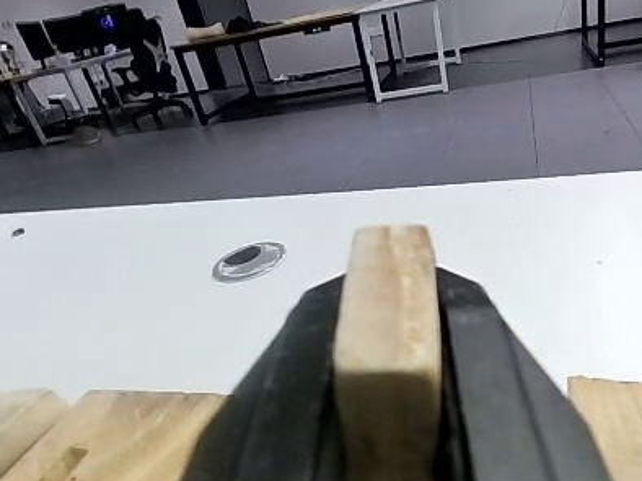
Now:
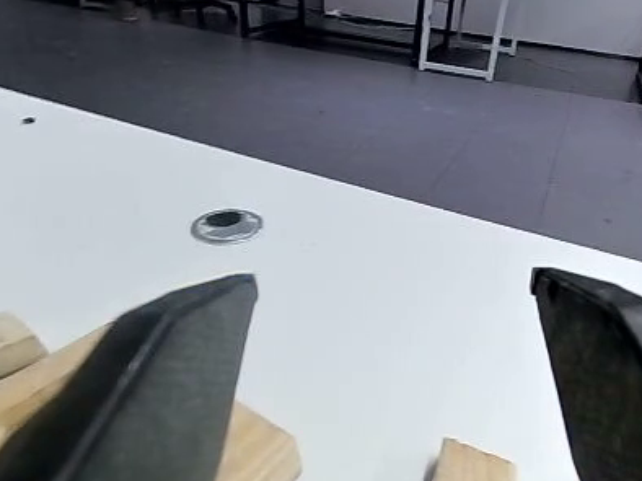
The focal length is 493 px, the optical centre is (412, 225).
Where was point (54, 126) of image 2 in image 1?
[45, 229]
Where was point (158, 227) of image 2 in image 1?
[177, 282]
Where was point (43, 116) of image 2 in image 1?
[31, 224]
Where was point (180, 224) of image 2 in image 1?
[199, 273]
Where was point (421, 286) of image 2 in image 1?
[464, 250]
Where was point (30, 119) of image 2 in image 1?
[19, 230]
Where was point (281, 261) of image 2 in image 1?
[313, 273]
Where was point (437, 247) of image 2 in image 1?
[466, 212]
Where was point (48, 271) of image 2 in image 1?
[75, 355]
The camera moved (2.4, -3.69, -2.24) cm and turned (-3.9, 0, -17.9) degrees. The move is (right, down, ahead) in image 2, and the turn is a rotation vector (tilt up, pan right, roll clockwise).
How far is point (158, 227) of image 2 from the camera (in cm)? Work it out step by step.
In image 1: (177, 282)
Lens distortion: small
Without the rotation = (177, 282) rotated by (3.9, 0, 17.9) degrees = (176, 174)
Parallax in y = 174 - 227 = -53 px
Pixels from centre = 174 - 225 = -51 px
Depth = (focal length * move down - pixels from centre * move ahead) / parallax = (493 * (-3.69) - (-51) * (-2.24)) / (-53) = (-1819.17 - 114.24) / (-53) = -1933.41 / (-53) = 36.5 cm
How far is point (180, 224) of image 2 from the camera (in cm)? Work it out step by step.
In image 1: (199, 273)
Lens distortion: small
Without the rotation = (199, 273) rotated by (3.9, 0, 17.9) degrees = (200, 172)
Parallax in y = 172 - 224 = -52 px
Pixels from centre = 172 - 225 = -53 px
Depth = (focal length * move down - pixels from centre * move ahead) / parallax = (493 * (-3.69) - (-53) * (-2.24)) / (-52) = (-1819.17 - 118.72) / (-52) = -1937.89 / (-52) = 37.3 cm
